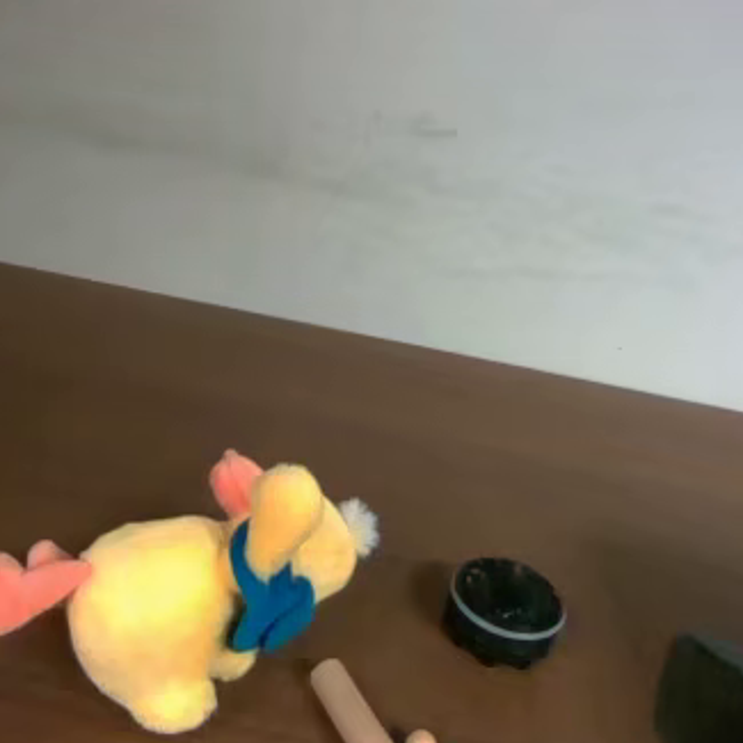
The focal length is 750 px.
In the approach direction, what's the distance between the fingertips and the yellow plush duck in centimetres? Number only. 14.1
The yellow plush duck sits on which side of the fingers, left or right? left
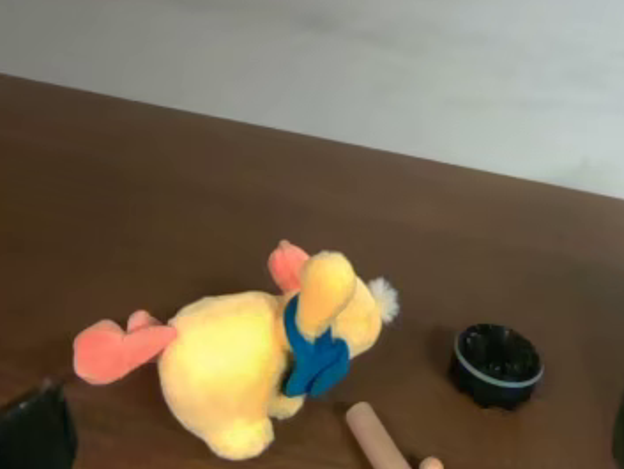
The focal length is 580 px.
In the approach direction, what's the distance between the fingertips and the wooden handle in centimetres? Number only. 12.4
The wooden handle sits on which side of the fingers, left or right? right
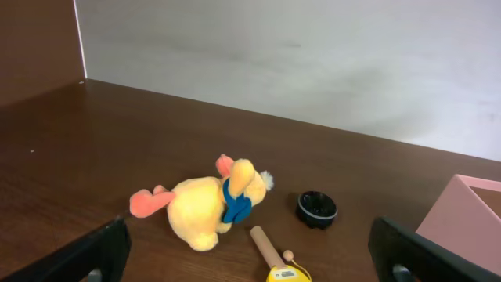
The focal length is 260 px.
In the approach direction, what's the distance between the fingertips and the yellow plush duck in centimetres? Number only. 14.0
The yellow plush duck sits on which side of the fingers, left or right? left
